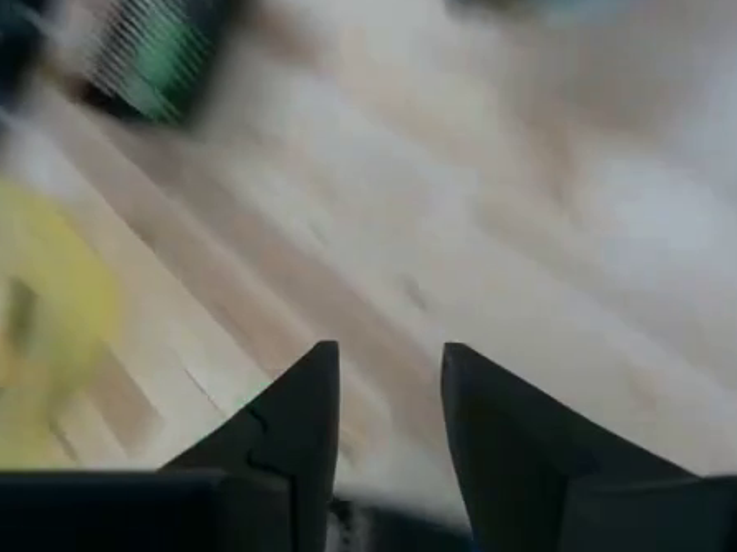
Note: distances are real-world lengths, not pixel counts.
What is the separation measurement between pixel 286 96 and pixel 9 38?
0.385 m

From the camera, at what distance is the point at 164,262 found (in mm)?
404

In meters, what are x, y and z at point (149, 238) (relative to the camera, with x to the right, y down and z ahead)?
(-0.175, -0.030, 0.417)

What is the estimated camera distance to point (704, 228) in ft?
0.791

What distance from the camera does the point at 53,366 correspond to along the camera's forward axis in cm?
42.1

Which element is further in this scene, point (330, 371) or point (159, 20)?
point (159, 20)

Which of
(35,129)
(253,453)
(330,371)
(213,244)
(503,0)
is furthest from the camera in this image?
(35,129)

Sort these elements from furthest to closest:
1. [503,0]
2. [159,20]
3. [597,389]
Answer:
[159,20] > [503,0] > [597,389]

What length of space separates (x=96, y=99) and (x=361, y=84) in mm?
243

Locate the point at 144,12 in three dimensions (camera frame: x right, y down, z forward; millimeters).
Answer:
(-185, -218, 426)

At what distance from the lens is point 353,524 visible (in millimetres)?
297

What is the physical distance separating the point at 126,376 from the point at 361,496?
219mm

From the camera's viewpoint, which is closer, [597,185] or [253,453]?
[253,453]

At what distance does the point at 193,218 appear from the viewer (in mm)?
395

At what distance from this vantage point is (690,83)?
25.1 cm

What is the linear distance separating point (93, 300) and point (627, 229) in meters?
0.384

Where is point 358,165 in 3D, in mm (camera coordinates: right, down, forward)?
(-7, -69, 331)

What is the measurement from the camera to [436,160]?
0.307 metres

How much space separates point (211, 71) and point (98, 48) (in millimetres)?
102

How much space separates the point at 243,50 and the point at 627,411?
345 millimetres

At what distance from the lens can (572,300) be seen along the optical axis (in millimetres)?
263

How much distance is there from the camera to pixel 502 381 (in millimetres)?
85

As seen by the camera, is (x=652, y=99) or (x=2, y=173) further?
(x=2, y=173)
